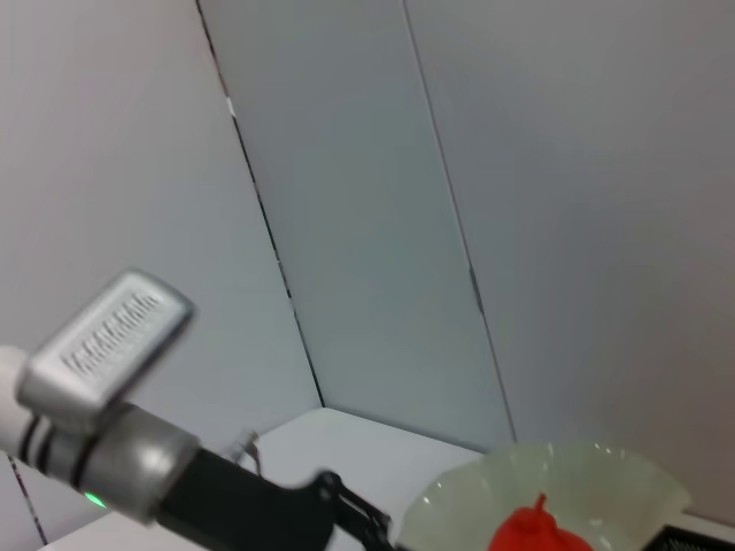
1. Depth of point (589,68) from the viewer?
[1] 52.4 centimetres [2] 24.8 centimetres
[1] 52.4 centimetres
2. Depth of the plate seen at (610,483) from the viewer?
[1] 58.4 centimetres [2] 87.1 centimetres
[1] 58.4 centimetres
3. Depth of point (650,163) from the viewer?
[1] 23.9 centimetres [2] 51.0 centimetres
[2] 51.0 centimetres
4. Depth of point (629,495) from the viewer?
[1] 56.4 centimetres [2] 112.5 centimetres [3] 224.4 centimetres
[1] 56.4 centimetres
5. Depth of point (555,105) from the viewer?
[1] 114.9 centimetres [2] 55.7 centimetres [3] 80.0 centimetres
[2] 55.7 centimetres
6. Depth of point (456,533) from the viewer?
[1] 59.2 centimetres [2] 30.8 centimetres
[1] 59.2 centimetres
